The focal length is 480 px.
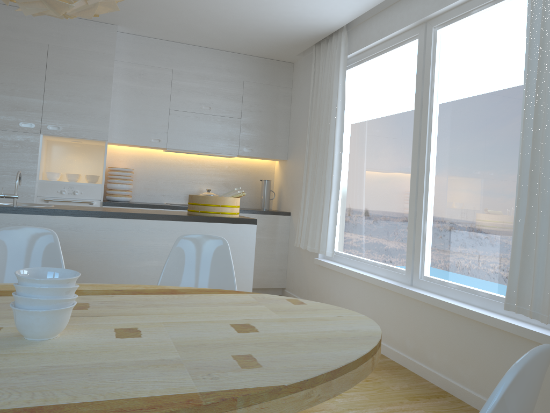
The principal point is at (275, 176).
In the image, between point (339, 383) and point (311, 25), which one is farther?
point (311, 25)

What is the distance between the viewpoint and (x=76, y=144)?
5105 millimetres

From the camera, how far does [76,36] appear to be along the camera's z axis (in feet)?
15.0

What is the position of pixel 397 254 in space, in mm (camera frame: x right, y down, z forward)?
(936, 596, 3627)

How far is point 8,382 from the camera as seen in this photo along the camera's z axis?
91cm

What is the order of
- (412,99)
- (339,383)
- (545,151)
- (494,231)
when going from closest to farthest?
(339,383), (545,151), (494,231), (412,99)

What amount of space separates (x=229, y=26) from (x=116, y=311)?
359cm

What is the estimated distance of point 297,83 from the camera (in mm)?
5469

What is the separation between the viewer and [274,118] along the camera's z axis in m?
5.52

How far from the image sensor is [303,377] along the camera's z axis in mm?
1032

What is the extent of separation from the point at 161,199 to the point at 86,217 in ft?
8.26

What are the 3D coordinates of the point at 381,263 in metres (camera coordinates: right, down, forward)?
(0.85, 0.70, 3.80)

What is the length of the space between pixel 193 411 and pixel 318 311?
854 mm

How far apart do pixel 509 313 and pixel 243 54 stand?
388cm

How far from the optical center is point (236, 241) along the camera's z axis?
3264mm

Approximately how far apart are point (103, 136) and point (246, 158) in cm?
176

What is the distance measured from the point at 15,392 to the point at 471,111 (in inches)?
114

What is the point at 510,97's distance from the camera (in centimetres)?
275

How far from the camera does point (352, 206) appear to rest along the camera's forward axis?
14.1 feet

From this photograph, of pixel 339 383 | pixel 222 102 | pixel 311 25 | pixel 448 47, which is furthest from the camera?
pixel 222 102

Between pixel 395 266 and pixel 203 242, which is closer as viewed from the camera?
pixel 203 242

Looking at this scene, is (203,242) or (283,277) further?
(283,277)

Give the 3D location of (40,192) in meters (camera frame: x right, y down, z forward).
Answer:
(-2.20, 0.15, 4.46)
